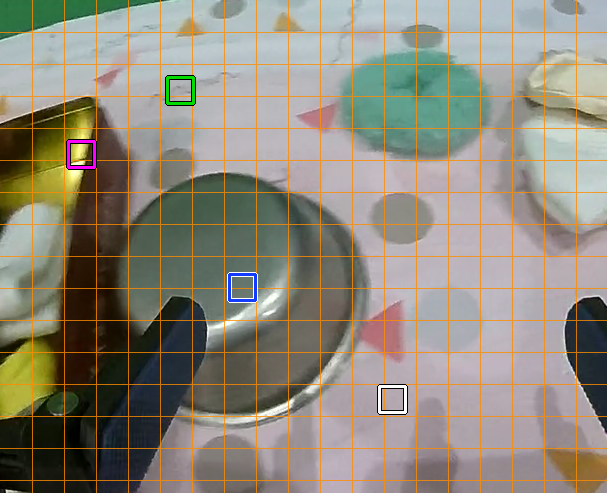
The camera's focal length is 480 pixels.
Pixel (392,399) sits 192mm from the camera.
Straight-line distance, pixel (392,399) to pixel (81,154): 241mm.
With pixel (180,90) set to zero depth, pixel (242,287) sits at -137mm.
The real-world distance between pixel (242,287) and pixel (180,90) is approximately 197mm.
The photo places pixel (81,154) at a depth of 290mm.
